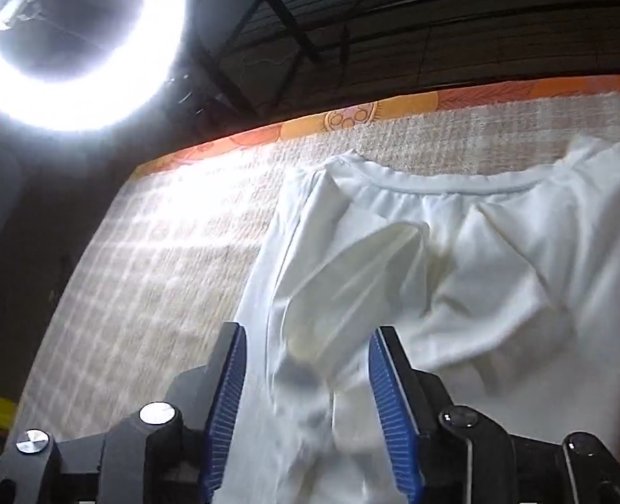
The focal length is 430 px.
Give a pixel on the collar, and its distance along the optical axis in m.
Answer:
[442,181], 0.257 m

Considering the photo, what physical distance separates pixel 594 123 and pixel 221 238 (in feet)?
0.977

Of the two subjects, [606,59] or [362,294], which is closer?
[362,294]

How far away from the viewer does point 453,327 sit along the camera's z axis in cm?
20.6

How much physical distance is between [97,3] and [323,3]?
1.794ft

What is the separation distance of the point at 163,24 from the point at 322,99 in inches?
24.12

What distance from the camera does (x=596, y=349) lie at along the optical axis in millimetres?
159

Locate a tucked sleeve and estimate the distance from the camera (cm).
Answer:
(352, 290), 23.8 cm

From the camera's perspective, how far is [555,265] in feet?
0.626

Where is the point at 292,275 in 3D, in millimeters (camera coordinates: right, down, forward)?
(-11, 15, 274)

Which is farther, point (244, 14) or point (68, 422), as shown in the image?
point (244, 14)

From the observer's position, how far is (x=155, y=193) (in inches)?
18.75

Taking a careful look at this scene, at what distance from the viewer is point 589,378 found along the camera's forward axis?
0.155 meters

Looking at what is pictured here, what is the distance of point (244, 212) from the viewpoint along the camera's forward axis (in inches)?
14.01

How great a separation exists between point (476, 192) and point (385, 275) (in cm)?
7.6

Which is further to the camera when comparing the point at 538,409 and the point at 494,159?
the point at 494,159

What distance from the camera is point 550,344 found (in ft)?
0.571

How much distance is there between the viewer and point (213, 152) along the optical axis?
1.470 feet

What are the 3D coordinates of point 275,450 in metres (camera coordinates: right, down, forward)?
(-0.018, 0.110, 0.216)
